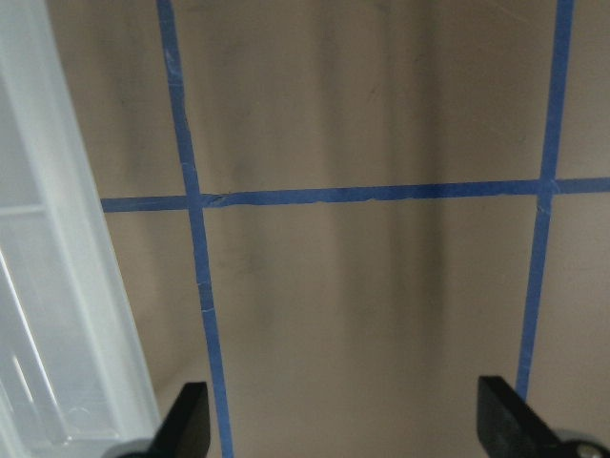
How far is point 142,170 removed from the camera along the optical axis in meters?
0.298

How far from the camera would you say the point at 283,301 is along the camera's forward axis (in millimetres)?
327

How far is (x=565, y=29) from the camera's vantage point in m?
0.262

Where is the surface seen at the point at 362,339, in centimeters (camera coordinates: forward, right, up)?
(33.4, 3.9, -8.6)

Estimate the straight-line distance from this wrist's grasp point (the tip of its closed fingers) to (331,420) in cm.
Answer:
22.3

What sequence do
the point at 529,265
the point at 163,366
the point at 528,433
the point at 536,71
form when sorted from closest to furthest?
the point at 528,433 → the point at 536,71 → the point at 529,265 → the point at 163,366

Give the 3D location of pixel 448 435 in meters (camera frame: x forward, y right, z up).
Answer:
(0.361, 0.113, -0.172)

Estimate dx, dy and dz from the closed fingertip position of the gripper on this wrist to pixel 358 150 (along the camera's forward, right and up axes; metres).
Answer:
(0.130, 0.021, 0.110)

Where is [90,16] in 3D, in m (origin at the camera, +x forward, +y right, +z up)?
(0.269, -0.135, 0.128)

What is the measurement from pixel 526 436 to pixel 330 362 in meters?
0.238

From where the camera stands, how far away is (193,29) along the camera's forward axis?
0.884 feet

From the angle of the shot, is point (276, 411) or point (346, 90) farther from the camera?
point (276, 411)

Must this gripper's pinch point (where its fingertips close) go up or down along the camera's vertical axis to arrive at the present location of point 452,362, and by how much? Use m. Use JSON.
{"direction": "down", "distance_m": 0.044}

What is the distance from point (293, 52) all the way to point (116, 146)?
0.432 feet

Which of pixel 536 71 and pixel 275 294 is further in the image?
pixel 275 294

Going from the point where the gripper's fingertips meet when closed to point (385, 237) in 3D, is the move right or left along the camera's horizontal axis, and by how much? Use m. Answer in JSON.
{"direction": "right", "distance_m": 0.041}

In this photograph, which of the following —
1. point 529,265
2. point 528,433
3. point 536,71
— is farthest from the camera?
point 529,265

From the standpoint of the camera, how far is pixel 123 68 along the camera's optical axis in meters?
0.278

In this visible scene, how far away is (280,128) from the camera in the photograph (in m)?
0.287

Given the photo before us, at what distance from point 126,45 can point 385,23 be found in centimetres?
16.0

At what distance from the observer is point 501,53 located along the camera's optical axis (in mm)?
268

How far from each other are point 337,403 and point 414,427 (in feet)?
0.219

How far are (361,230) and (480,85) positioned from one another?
0.119 meters

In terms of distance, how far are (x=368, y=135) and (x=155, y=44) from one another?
0.474ft

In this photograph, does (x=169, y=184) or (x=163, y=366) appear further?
(x=163, y=366)

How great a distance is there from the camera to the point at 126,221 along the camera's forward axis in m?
0.310

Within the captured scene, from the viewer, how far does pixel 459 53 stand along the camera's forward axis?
26.9 centimetres
